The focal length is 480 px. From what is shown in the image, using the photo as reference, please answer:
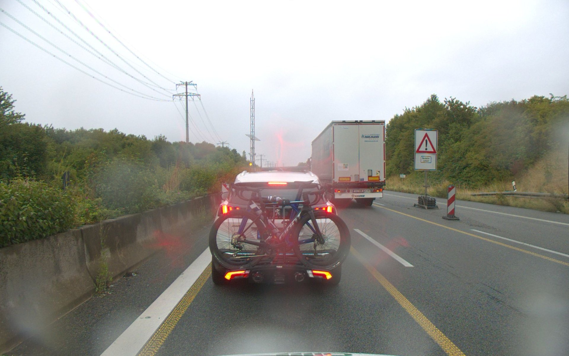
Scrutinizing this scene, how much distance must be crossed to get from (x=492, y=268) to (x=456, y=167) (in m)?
40.9

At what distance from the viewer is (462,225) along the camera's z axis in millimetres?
15188

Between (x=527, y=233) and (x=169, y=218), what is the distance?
9755 mm

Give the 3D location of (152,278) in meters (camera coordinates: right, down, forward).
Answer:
(-2.09, 1.50, 7.30)

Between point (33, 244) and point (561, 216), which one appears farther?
point (561, 216)

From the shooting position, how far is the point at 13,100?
4152 centimetres

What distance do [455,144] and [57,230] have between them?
1803 inches

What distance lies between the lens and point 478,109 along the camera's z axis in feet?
173

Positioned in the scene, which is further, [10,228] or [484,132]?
[484,132]

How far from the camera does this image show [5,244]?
450 cm

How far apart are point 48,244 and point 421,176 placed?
55.2 metres

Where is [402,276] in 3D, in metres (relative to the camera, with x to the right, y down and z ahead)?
(1.77, 1.49, 7.43)

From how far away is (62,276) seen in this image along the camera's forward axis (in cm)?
543

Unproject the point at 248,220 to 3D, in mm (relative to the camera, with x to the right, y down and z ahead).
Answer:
(-484, 516, 5745)

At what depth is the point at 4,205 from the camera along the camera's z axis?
4380mm

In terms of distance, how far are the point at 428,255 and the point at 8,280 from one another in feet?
24.5

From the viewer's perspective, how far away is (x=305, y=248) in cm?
605

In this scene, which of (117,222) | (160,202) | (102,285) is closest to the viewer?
(102,285)

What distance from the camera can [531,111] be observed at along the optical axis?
40357mm

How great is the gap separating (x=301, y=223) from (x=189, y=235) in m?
7.02

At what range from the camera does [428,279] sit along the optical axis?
721 cm

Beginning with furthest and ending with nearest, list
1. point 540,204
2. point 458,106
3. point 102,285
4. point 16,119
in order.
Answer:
1. point 458,106
2. point 16,119
3. point 540,204
4. point 102,285

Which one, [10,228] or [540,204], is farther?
[540,204]
